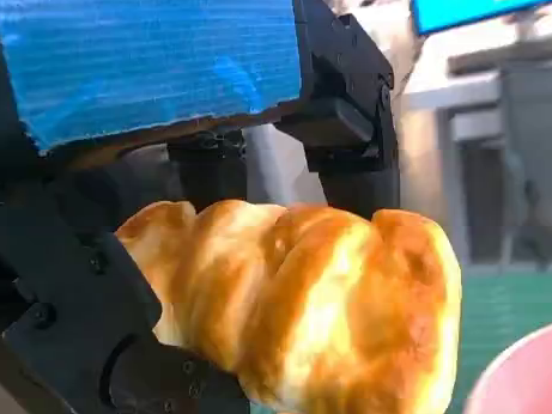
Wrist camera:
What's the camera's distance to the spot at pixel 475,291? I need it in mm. That's 439 millimetres.
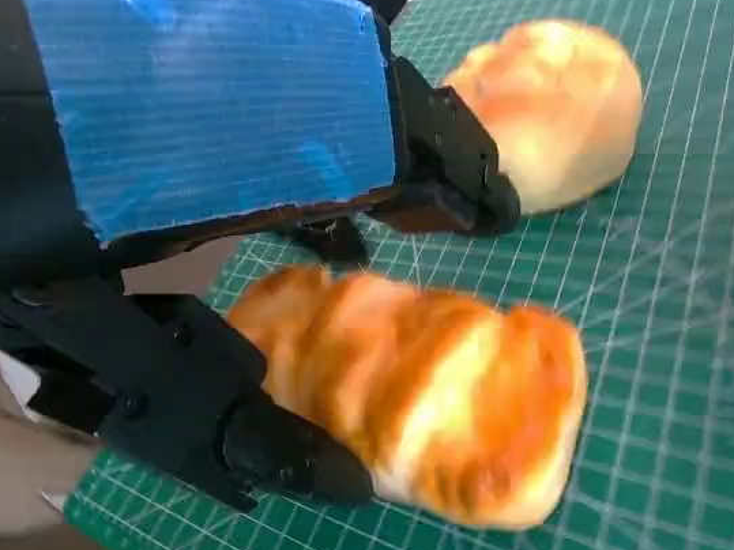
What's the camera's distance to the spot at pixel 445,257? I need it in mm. That's 204 millimetres.
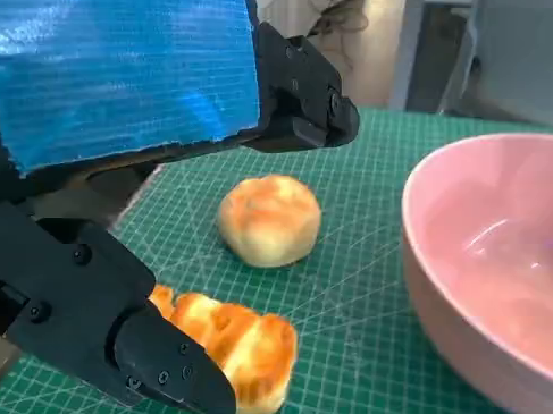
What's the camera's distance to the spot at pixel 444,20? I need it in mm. That's 1356 millimetres.
